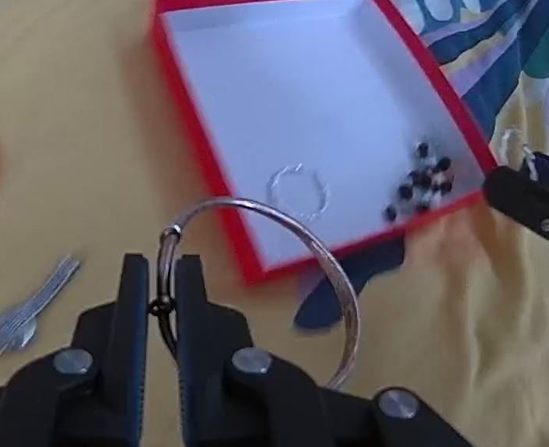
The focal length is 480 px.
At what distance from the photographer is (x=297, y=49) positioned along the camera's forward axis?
14.43 inches

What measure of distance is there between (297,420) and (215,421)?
0.013m

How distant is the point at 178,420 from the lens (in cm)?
22.8

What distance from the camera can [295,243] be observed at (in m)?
0.296

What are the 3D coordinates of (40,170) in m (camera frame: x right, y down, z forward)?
(-0.140, -0.030, 0.263)

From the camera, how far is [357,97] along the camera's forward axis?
365mm

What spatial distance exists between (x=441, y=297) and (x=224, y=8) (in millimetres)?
260

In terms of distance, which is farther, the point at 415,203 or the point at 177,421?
the point at 415,203

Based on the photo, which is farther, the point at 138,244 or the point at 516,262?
the point at 516,262

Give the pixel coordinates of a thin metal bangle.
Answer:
(340, 281)

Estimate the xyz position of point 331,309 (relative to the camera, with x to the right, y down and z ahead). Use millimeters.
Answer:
(35, 51, 279)

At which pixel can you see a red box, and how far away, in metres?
(285, 93), 0.344 metres

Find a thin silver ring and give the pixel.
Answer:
[298,191]

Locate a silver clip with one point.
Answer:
[33,308]

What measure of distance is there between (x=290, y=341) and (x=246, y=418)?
0.638 feet

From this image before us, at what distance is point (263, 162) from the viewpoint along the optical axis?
0.312 metres

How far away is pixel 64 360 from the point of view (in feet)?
0.230

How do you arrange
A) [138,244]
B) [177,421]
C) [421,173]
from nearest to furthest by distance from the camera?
[177,421] < [138,244] < [421,173]

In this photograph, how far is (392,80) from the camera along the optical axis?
0.382 metres

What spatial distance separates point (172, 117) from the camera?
0.995 feet

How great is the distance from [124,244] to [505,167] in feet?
0.661
